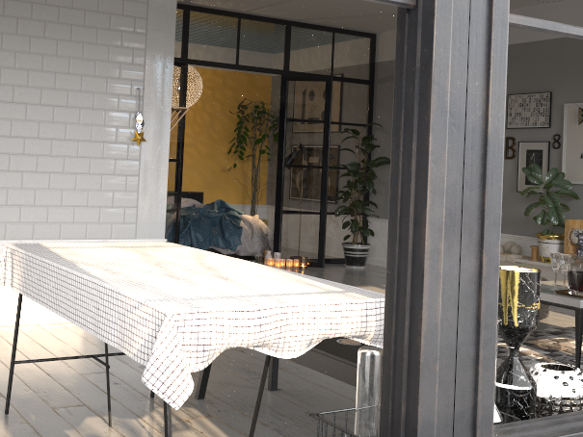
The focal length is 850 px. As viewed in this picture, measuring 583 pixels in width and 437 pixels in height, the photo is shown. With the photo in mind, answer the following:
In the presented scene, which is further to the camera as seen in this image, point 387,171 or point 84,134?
point 387,171

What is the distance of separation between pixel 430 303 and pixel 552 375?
1.47 feet

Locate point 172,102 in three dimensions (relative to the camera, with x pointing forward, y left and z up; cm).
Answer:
(929, 130, 127)

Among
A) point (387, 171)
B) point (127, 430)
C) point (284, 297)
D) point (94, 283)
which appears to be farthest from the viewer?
point (387, 171)

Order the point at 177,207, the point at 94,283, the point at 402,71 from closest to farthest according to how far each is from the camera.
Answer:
the point at 402,71
the point at 94,283
the point at 177,207

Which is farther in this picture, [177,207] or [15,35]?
[177,207]

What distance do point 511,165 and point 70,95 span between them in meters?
4.84

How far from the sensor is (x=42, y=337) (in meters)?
5.74

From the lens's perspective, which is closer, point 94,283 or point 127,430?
point 94,283

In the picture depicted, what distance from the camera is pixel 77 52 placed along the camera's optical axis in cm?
616

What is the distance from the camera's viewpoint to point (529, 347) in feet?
19.7

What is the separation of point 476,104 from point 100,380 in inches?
158

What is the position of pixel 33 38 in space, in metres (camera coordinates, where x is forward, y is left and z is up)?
(5.99, 1.83, 1.27)

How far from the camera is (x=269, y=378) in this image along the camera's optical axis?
4637mm

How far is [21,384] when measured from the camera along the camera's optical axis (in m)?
4.56

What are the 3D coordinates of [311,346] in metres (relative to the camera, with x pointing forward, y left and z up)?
(2.66, -0.06, -0.39)

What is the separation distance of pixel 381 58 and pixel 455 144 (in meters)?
10.1

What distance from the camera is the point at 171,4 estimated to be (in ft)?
21.4

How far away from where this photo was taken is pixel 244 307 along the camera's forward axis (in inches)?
97.9

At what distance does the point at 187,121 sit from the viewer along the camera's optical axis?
12.6m

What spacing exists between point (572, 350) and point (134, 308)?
4.16m

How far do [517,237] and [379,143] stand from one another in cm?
266

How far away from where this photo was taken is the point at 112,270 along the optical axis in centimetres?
316
